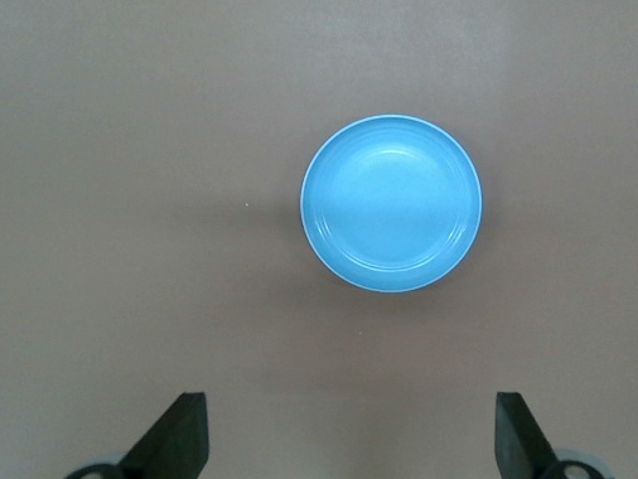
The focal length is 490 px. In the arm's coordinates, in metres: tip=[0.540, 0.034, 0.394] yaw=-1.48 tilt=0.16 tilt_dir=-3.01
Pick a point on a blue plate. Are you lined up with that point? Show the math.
Blue plate: pixel (392, 201)
Spot straight below the gripper: (371, 187)
Offset right in the picture ~ 0.024 m
Offset up in the picture ~ -0.015 m
Picture right, in the arm's axes = (cos(yaw), sin(yaw)) = (cos(-1.48), sin(-1.48)) = (0.091, -0.996)
Picture up, in the arm's axes = (-sin(yaw), cos(yaw)) = (0.996, 0.091)
Move = offset right * picture right + offset up * picture up = 0.024 * (0.091, -0.996) + (-0.015) * (0.996, 0.091) = (-0.013, -0.025) m
Target = tip + move = (0.540, 0.034) + (-0.013, -0.025) = (0.527, 0.009) m
Length of the move = sqrt((-0.013)**2 + (-0.025)**2) = 0.028 m
Lined up (within 0.02 m)? 0.028 >= 0.02, so no
